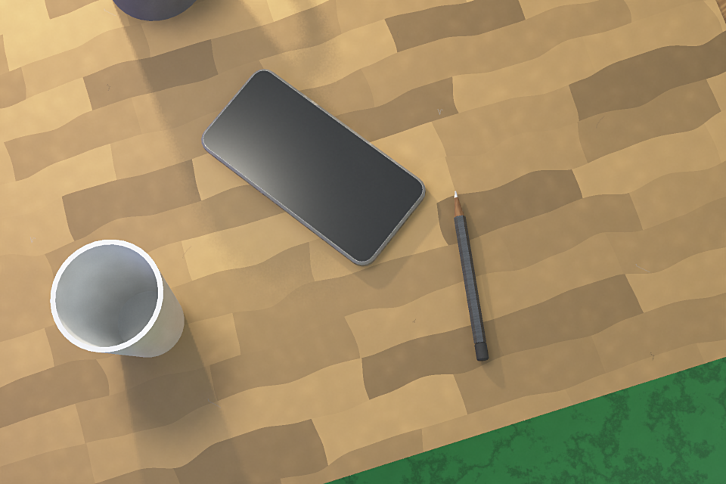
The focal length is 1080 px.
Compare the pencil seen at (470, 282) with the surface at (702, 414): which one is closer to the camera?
the pencil seen at (470, 282)

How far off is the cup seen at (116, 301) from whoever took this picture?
roughly 725 millimeters

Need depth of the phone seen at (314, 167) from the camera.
roughly 747 millimeters

